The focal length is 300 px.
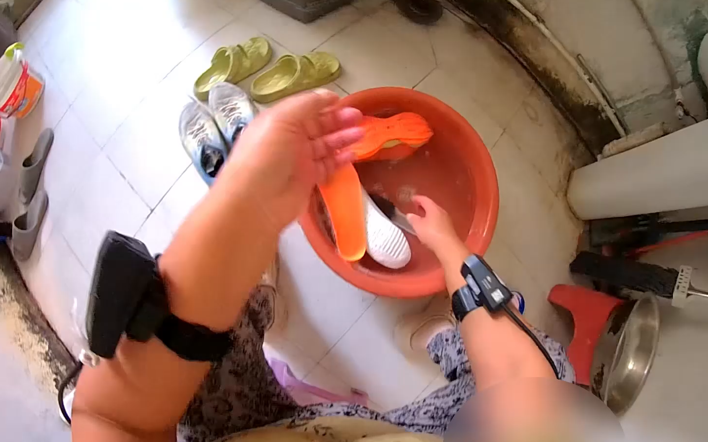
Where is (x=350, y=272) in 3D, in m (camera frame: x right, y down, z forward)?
(-0.007, 0.101, 0.584)

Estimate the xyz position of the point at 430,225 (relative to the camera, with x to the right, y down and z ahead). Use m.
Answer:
(0.120, 0.006, 0.460)

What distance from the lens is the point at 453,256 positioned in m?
0.409

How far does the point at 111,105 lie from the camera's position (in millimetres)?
678

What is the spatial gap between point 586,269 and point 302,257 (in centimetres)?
104.4

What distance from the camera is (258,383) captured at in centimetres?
30.2

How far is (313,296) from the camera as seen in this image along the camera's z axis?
729mm

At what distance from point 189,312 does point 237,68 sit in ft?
2.511

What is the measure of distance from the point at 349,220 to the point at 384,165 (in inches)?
6.66

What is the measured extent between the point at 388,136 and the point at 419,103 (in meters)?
0.118

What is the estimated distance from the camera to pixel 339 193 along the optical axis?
631 mm

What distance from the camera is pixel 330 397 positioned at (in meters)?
0.649

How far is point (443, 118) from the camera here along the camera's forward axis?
0.666 metres

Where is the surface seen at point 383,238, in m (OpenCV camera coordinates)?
(0.063, 0.038, 0.639)

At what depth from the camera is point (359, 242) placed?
63.6cm

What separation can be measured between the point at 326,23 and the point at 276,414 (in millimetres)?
1015

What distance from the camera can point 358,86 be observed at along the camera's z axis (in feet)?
2.721
